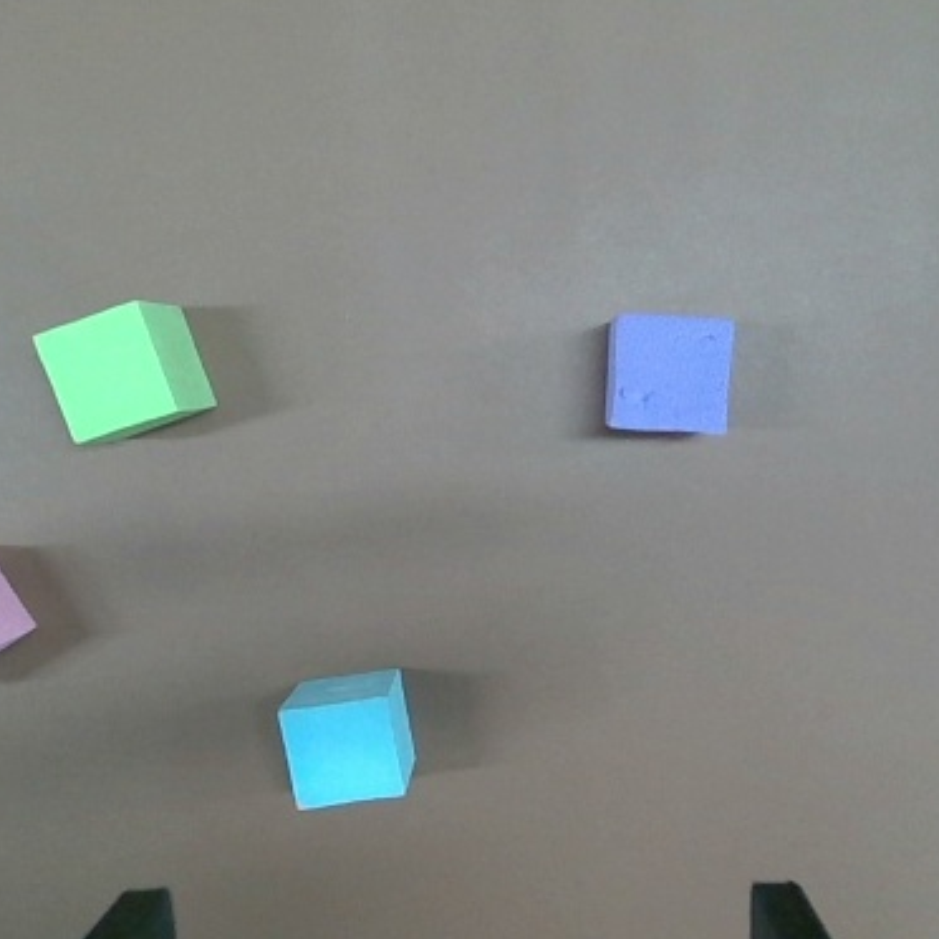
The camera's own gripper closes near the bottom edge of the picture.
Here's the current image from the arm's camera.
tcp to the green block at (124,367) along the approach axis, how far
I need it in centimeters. Roughly 35.7 centimeters.
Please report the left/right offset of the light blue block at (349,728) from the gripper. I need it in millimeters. 84 millimeters left.
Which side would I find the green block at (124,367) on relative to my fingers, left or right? Left, I think.
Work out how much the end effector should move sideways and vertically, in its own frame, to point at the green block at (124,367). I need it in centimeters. Go 19.6 centimeters left and 11.0 centimeters up.
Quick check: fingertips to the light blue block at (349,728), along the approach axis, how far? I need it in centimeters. 36.0 centimeters more.
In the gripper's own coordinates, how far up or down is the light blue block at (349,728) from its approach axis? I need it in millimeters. It's 84 millimeters down.
